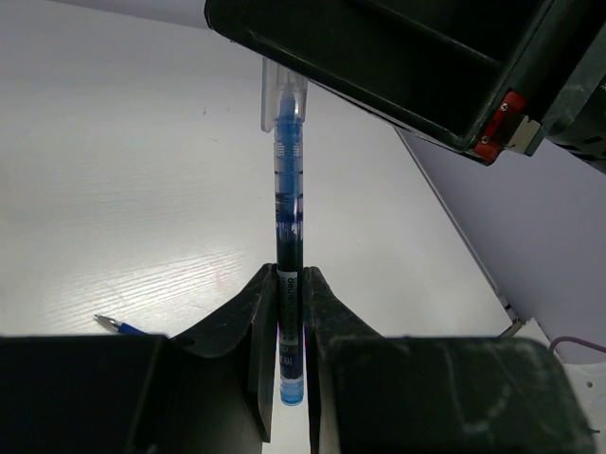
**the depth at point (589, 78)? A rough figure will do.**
~0.10 m

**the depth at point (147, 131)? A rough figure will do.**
~0.49 m

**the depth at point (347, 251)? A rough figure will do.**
~0.57 m

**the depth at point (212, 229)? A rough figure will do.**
~0.47 m

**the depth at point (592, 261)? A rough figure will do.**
~0.66 m

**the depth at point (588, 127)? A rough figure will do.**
~0.14 m

